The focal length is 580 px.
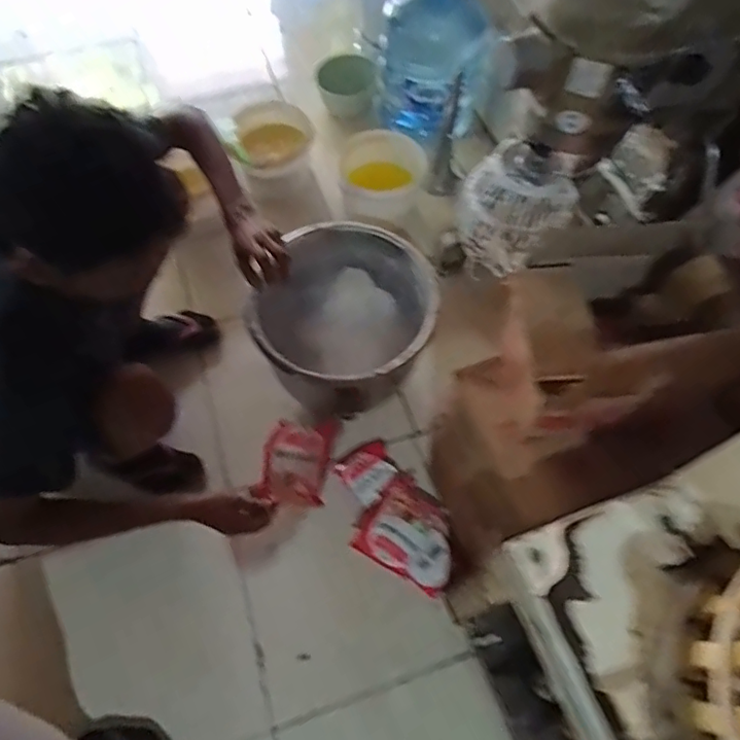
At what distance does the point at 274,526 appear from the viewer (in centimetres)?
115.4

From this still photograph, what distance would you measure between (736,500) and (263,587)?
844 mm

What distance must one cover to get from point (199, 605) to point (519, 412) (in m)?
0.718

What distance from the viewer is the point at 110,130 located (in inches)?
21.41

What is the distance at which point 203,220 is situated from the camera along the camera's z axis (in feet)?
4.887

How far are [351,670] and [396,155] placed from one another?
3.592ft

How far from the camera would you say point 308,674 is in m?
1.063

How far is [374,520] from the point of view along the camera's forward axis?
1.096m

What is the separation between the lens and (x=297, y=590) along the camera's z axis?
112.0cm

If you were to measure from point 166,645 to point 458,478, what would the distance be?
626 millimetres

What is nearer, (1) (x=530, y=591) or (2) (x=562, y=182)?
(1) (x=530, y=591)

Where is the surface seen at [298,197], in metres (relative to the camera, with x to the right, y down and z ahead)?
(-0.191, -0.463, 1.491)

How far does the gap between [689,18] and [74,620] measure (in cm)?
131.7

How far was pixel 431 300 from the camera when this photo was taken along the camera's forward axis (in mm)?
1039

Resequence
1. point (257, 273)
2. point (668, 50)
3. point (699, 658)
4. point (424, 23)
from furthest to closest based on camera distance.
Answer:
point (424, 23)
point (257, 273)
point (668, 50)
point (699, 658)

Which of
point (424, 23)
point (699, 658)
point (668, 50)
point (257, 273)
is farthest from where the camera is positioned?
point (424, 23)

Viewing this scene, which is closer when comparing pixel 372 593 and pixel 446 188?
pixel 372 593

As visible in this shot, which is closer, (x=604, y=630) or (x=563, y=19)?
(x=604, y=630)

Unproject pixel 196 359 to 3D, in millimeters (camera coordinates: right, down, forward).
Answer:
(-391, -26, 1277)

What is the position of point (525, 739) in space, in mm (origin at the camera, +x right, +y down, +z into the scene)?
(233, 557, 957)

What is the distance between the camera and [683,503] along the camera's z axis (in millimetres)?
579

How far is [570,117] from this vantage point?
0.785 m

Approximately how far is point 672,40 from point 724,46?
3.61 inches
